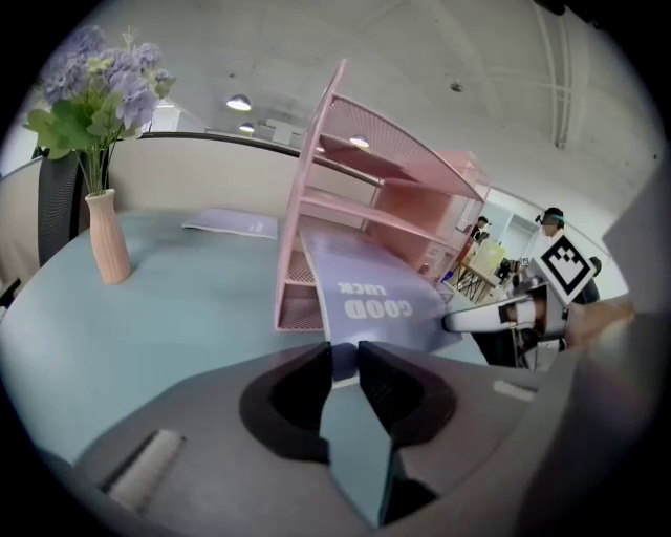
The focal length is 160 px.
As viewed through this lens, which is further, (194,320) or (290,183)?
(290,183)

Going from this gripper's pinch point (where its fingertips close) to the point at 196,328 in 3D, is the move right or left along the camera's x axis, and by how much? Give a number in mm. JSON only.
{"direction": "left", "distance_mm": 176}

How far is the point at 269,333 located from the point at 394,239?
0.298 m

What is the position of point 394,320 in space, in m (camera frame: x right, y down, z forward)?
(0.058, 0.056, 0.147)

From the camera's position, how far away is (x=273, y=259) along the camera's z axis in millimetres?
325

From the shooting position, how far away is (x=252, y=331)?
173mm

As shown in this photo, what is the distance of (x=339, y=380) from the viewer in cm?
10.9

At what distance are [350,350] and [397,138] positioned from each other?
19.0 centimetres

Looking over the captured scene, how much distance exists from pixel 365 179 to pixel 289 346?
2.355ft

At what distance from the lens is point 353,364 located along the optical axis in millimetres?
114

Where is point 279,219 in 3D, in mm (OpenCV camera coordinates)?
(-213, -166, 549)

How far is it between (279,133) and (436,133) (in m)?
5.099

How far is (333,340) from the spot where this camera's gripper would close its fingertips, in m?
0.015

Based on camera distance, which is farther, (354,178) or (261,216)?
(354,178)

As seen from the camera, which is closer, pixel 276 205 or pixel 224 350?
pixel 224 350

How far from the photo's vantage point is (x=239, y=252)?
0.306 metres

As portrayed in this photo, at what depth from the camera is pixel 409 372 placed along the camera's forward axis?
63 mm

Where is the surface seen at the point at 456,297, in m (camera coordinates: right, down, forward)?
(0.415, 0.115, 0.463)

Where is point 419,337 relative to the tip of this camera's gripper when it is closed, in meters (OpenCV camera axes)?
(0.083, 0.027, 0.042)

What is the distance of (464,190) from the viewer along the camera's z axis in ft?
0.535

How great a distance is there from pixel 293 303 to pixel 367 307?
137 millimetres

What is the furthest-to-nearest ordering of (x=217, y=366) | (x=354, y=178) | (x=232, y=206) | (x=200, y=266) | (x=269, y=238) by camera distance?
(x=354, y=178) > (x=232, y=206) > (x=269, y=238) > (x=200, y=266) > (x=217, y=366)

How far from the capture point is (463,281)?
6.234 ft

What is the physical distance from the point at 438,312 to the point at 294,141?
6883 millimetres

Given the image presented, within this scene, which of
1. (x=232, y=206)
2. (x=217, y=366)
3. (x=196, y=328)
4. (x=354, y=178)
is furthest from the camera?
(x=354, y=178)

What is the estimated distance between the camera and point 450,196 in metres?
0.227

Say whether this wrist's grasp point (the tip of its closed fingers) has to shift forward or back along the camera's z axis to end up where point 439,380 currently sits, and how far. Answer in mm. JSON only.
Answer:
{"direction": "back", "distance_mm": 59}
